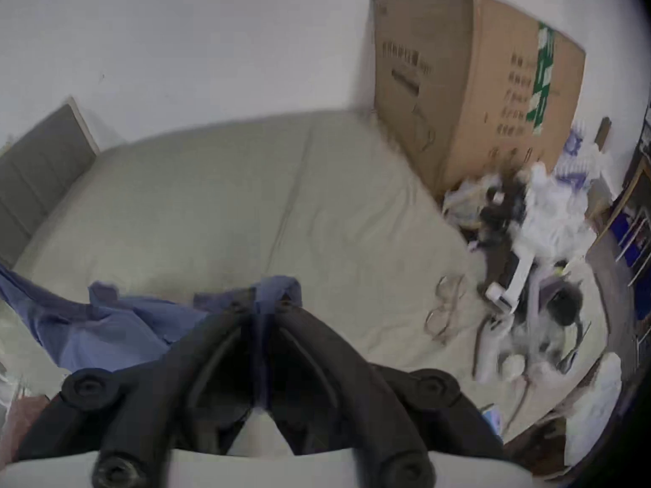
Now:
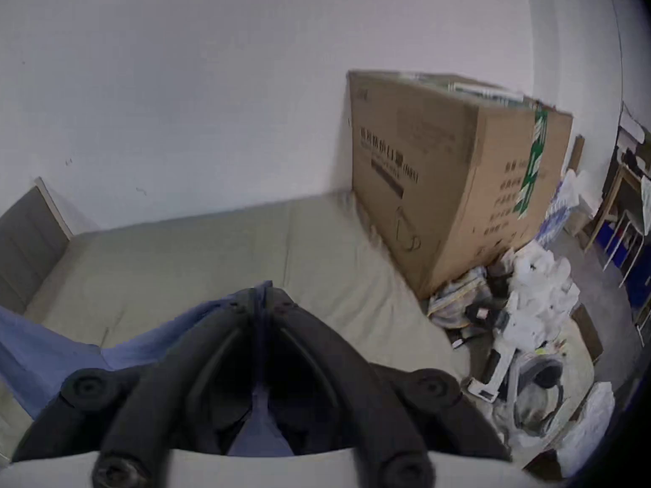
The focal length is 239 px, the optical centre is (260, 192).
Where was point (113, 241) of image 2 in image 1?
[139, 149]
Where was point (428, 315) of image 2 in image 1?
[443, 213]
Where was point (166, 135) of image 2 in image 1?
[196, 44]
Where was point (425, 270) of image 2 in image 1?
[440, 164]
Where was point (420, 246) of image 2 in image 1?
[435, 139]
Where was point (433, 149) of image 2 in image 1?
[441, 39]
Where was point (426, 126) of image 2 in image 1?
[434, 20]
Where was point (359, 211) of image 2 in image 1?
[379, 123]
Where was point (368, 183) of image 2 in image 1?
[388, 97]
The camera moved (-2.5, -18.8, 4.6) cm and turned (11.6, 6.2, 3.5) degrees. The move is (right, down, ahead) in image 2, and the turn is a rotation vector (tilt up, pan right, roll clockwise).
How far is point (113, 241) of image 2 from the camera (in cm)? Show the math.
Match in image 1: (139, 149)
Lens distortion: too large to triangulate
Estimated depth ≈ 96.6 cm
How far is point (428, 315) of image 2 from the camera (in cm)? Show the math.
Match in image 1: (443, 213)
Lens distortion: too large to triangulate
Estimated depth ≈ 45.2 cm
